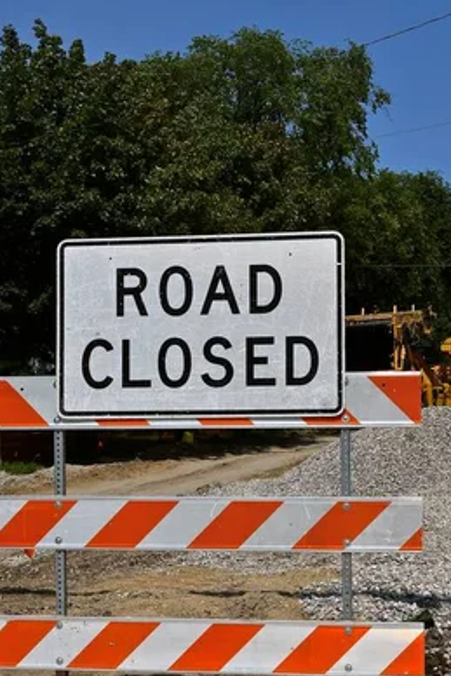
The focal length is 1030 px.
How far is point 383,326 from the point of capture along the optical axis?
32.6 metres

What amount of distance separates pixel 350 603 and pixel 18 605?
13.8 ft

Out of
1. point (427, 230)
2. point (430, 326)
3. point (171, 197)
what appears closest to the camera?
point (171, 197)

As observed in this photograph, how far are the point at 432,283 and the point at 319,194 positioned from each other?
67.1 ft

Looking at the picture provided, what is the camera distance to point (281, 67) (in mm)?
44614

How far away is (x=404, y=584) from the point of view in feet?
26.7

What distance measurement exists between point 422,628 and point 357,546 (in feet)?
1.62

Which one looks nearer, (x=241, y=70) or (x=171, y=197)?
(x=171, y=197)

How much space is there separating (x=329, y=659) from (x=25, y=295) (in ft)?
65.3

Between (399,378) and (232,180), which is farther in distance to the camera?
(232,180)

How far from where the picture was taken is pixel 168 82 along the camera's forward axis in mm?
34855

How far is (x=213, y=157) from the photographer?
35.0 m

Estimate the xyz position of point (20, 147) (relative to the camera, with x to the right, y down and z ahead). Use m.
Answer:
(-4.73, -4.38, 24.14)

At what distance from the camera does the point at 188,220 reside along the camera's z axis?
27613mm

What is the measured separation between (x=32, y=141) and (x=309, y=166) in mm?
23176

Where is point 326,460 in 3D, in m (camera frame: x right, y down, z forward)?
(1.97, 2.39, 19.84)

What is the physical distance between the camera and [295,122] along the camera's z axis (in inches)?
1777

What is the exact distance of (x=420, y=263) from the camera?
178ft

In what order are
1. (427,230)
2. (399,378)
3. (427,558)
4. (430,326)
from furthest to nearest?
(427,230) → (430,326) → (427,558) → (399,378)

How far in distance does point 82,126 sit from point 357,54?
26964mm

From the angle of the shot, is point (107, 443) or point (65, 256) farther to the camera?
point (107, 443)

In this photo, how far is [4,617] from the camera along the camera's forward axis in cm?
508

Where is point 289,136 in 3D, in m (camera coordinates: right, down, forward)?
(2.73, -8.47, 43.99)
